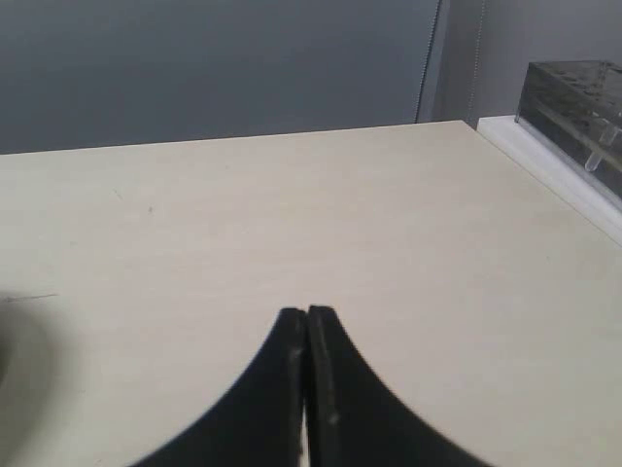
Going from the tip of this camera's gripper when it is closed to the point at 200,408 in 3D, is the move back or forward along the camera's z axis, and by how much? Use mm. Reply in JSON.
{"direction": "forward", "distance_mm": 188}

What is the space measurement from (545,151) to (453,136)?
12.1 cm

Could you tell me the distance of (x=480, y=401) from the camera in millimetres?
313

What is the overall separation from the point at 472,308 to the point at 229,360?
0.194 m

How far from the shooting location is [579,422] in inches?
11.81

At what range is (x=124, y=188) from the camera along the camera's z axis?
543mm

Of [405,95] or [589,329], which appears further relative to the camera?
[405,95]

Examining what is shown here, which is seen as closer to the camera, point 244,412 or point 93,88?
point 244,412

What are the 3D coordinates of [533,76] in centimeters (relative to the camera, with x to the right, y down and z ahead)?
(27.5, -16.8, 59.5)

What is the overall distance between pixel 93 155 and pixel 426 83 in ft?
2.060

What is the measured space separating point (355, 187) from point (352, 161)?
6.4 cm

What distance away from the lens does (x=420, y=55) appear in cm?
91.1

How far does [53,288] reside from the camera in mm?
404

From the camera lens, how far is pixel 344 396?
3.04 inches

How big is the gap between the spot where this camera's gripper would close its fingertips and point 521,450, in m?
0.233

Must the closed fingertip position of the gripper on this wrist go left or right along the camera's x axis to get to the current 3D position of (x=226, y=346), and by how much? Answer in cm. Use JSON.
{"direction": "left", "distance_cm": 6.0}

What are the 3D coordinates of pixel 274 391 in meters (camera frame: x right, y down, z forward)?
(-0.006, 0.029, 0.078)

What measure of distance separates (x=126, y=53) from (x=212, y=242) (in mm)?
497

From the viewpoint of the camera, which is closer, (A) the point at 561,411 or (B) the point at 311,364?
(B) the point at 311,364

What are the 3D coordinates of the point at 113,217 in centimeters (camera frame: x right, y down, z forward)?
(-20.1, 0.5, 49.3)

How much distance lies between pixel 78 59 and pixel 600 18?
796 mm

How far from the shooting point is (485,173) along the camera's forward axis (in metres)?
0.573

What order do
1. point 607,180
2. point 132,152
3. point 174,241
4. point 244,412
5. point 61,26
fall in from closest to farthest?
point 244,412 → point 174,241 → point 607,180 → point 132,152 → point 61,26

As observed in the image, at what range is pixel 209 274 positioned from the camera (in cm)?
41.8

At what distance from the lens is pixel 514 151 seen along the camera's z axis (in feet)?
1.938

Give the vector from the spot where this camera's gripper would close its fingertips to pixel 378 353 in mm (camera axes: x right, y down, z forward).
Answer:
(50, 69, 225)

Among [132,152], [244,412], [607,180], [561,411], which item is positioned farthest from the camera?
[132,152]
